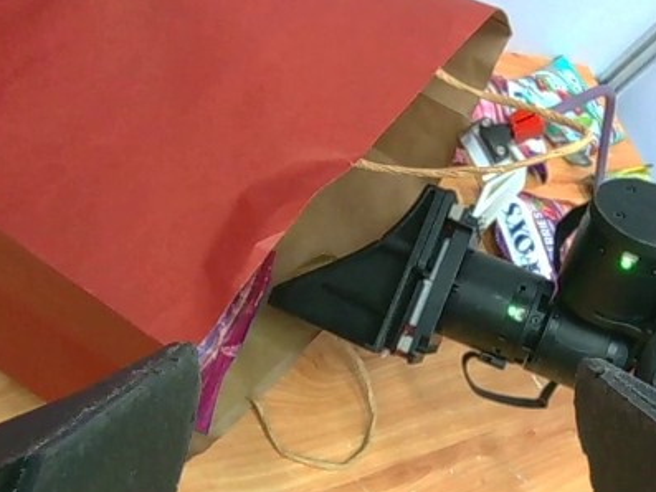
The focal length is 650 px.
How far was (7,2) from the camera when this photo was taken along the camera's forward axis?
304 millimetres

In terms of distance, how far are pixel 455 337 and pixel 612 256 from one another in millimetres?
109

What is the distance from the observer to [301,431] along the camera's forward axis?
1.381ft

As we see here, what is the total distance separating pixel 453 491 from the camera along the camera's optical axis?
44.9 centimetres

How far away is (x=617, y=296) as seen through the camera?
311mm

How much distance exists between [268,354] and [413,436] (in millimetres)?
123

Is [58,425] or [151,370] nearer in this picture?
[58,425]

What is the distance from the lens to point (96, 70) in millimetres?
293

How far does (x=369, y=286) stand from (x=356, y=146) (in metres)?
0.116

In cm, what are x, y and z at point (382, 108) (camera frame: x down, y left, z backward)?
(-6.2, -2.5, -29.4)

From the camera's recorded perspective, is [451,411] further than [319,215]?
Yes

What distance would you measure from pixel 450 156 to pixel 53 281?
0.260m

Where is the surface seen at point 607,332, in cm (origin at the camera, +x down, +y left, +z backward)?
(4.7, -15.2, -33.6)

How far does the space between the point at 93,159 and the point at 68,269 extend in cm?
5.0

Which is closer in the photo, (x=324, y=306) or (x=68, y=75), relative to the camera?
(x=68, y=75)

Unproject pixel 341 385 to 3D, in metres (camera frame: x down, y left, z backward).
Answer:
(0.099, -0.010, -0.452)

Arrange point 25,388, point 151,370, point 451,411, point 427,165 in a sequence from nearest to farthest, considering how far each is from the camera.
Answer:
1. point 151,370
2. point 25,388
3. point 427,165
4. point 451,411

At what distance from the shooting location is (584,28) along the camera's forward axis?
816mm

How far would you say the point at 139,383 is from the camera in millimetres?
119

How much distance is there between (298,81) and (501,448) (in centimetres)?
33.4

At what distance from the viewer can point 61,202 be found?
0.262 meters

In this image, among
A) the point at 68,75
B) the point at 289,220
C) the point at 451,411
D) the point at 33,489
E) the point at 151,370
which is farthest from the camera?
the point at 451,411

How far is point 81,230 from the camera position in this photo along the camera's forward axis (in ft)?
0.843
